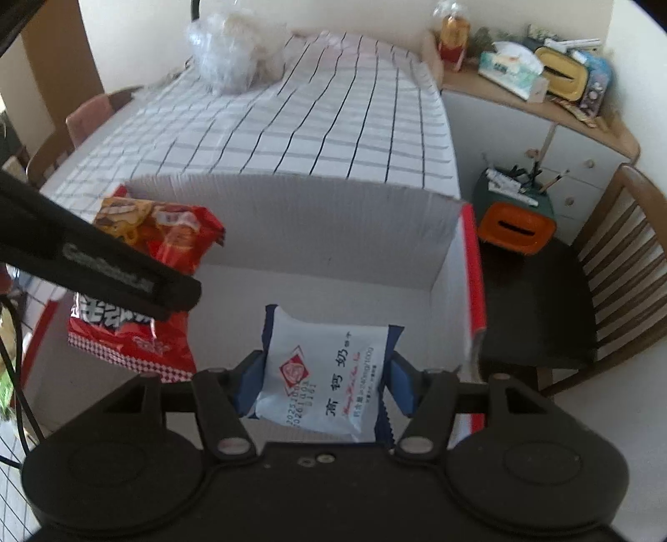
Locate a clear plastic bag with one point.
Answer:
[234,50]

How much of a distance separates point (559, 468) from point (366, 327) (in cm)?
10.2

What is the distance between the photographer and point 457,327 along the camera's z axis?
0.562ft

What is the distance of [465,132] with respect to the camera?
59.1cm

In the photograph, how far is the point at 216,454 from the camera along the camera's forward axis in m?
0.052

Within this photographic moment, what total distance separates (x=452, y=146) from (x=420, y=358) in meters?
0.334

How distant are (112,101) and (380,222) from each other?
0.958m

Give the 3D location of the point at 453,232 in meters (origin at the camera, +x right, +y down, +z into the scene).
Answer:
(0.091, -0.038, 0.210)

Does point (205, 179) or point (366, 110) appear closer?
point (205, 179)

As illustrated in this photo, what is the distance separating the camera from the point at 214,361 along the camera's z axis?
24.5 cm

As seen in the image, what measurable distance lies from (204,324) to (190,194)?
4.57 inches

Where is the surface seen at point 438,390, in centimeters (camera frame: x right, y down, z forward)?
(3.1, 3.0, 8.0)

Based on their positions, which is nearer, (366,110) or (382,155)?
(382,155)

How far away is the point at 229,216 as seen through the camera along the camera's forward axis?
242mm

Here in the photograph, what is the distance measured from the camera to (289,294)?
0.278m

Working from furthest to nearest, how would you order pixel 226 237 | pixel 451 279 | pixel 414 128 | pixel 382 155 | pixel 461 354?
pixel 414 128, pixel 382 155, pixel 226 237, pixel 451 279, pixel 461 354

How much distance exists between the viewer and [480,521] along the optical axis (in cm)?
3.5

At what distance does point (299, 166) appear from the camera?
1.272 ft
